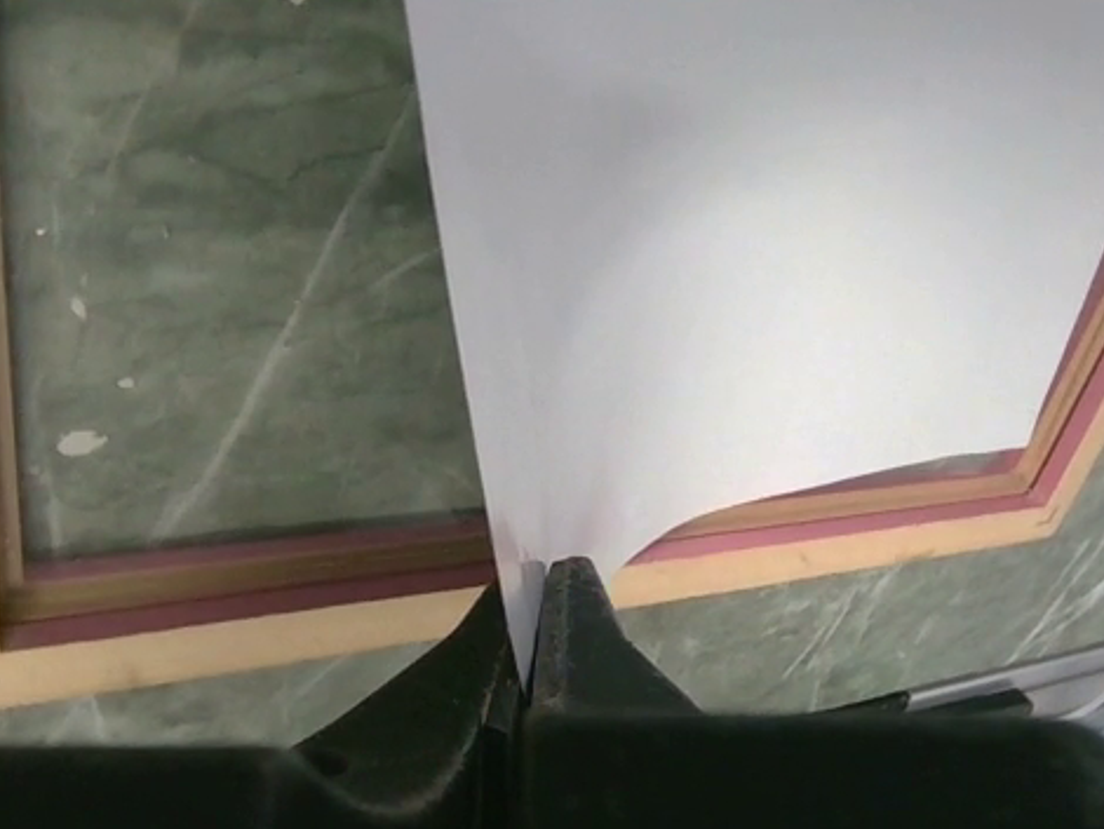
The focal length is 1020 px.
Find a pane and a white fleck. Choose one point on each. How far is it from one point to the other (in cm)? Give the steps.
Pane: at (238, 376), depth ≈ 20.4 cm
White fleck: at (78, 442), depth ≈ 19.6 cm
Offset across the image ≈ 3.1 cm
Depth offset = 20.4 - 19.6 = 0.8 cm
Distance = √(offset across the image² + depth offset²) = √(3.1² + 0.8²) = 3.2 cm
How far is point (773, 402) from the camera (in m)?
0.250
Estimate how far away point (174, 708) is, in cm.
24.3
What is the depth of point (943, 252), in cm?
25.0
